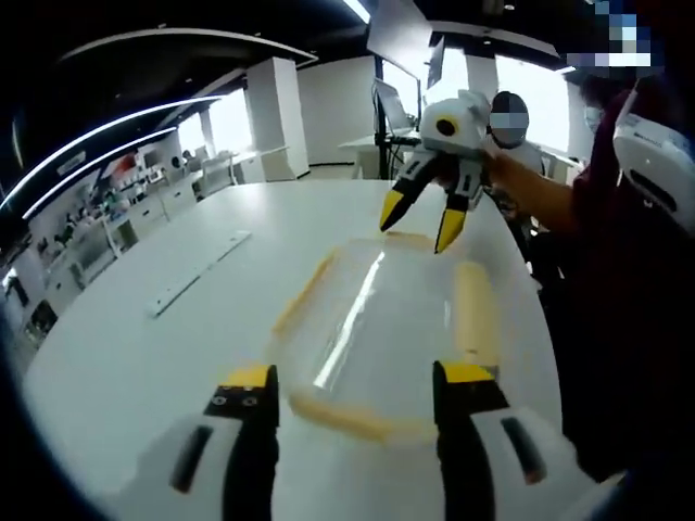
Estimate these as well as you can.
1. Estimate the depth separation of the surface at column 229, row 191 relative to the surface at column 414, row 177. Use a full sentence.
Measured from the camera, the surface at column 229, row 191 sits behind the surface at column 414, row 177 by 0.702 m.
